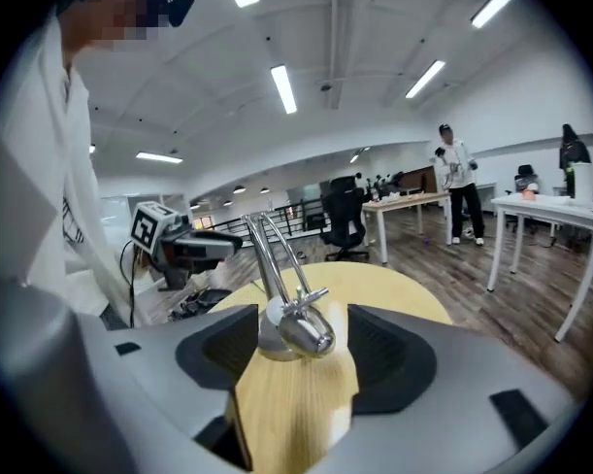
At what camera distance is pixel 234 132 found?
11.918 feet

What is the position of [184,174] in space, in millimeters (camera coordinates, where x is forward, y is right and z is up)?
(4273, -4014, 2224)

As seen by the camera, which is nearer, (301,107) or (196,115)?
(196,115)

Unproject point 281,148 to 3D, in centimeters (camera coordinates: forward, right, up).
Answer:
(371.1, -41.3, 248.7)

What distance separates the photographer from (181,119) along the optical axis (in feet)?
7.991

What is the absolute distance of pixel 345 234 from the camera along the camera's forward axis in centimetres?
169.2

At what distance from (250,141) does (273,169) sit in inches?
42.27

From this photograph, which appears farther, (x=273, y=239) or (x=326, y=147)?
(x=273, y=239)

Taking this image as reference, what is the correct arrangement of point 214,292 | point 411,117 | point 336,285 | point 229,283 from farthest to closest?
point 411,117
point 229,283
point 214,292
point 336,285

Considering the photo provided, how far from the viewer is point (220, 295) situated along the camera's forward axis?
1.819 metres

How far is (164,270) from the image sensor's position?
0.211 metres

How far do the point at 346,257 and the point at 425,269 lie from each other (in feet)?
3.329

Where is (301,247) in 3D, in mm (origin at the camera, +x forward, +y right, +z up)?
(3274, 109, -229)

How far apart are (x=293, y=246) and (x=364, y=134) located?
358.7 centimetres

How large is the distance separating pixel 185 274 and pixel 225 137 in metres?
5.054

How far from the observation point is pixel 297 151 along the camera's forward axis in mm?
3689

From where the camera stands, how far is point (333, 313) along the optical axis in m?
0.323

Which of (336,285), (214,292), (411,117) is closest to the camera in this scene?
(336,285)

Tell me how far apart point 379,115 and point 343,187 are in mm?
3714

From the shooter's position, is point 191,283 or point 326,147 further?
point 326,147

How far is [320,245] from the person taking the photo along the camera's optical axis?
121.07 inches

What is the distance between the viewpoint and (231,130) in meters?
3.603

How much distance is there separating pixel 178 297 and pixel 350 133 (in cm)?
540.1
